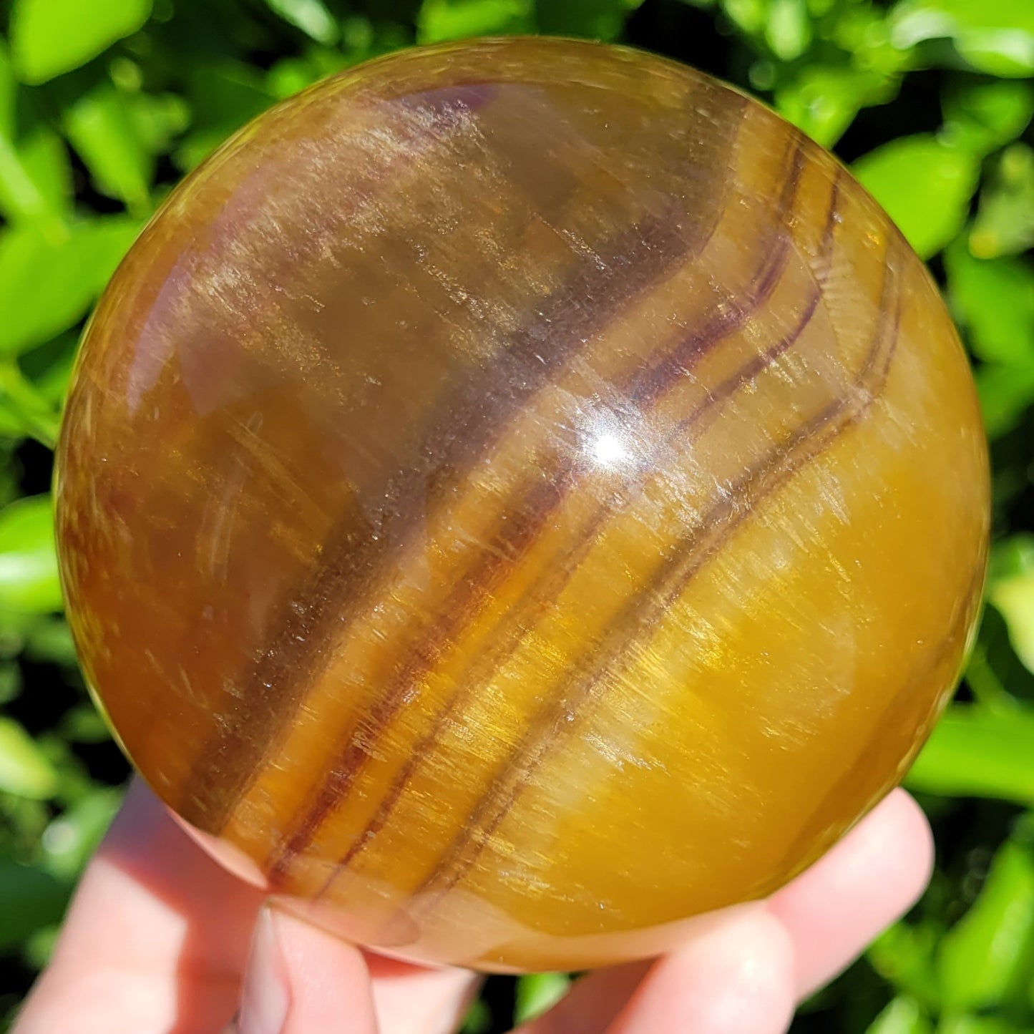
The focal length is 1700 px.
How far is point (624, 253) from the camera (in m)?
0.146
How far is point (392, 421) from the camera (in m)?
0.140
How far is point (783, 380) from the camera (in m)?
0.144
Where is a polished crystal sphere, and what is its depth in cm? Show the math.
Pixel: (522, 502)
Endpoints: (87, 655), (955, 350)
Span in pixels = sqrt((955 - 87)^2 + (655 - 350)^2) = 920 px
Physical span ≈ 7.9 cm
Depth = focal length * physical span / span in pixels = 1700 * 7.9 / 920 = 14.6 cm
